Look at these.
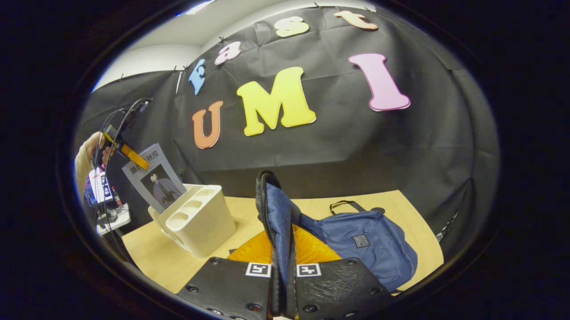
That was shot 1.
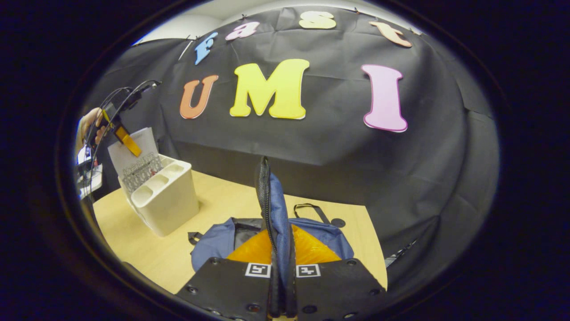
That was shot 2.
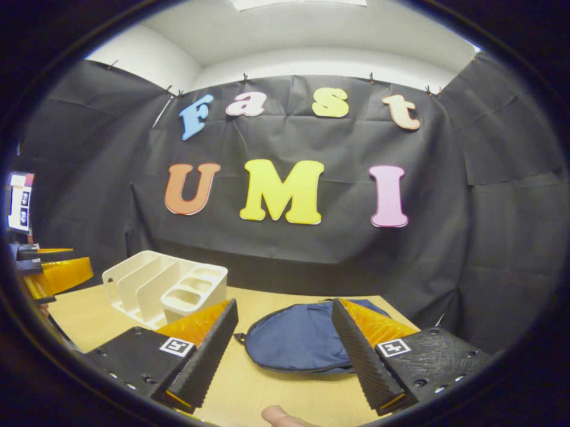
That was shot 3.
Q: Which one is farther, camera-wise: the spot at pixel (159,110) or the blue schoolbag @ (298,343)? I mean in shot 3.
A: Probably the spot at pixel (159,110).
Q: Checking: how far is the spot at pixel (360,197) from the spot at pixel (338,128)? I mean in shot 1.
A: Roughly 331mm in a straight line.
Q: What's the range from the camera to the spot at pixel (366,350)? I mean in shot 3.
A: Roughly 60mm.
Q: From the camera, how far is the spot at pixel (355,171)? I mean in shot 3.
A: I'd say 808mm.
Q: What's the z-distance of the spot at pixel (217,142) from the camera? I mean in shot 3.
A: The camera is 949mm from the spot at pixel (217,142).
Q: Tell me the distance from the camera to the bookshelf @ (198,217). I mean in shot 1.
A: It's roughly 312mm from the lens.
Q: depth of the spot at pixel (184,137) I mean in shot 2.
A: Depth: 741mm.
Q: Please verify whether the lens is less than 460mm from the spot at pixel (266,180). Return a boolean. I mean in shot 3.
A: false
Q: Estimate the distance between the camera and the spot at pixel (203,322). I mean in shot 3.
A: It's about 92mm away.
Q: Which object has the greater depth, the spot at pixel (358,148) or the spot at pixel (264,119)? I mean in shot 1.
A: Looks like the spot at pixel (264,119).
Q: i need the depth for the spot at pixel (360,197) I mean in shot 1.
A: Maybe 550mm.
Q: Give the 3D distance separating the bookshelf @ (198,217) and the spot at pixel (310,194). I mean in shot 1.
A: That's roughly 474mm.
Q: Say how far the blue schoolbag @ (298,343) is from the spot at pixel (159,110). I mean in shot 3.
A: Around 1537mm.
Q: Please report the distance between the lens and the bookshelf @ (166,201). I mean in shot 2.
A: Close to 296mm.
